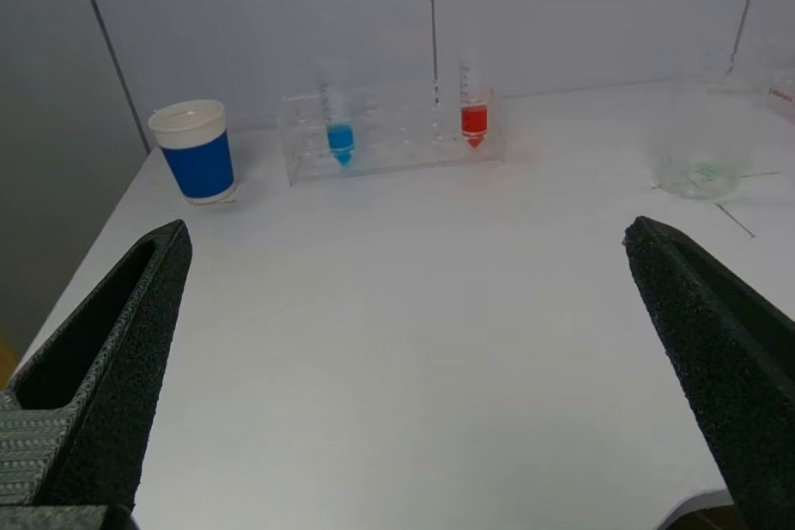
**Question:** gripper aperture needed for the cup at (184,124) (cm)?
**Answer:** 7 cm.

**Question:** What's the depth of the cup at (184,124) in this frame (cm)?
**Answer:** 57 cm.

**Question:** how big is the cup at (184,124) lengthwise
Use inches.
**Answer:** 4 in.

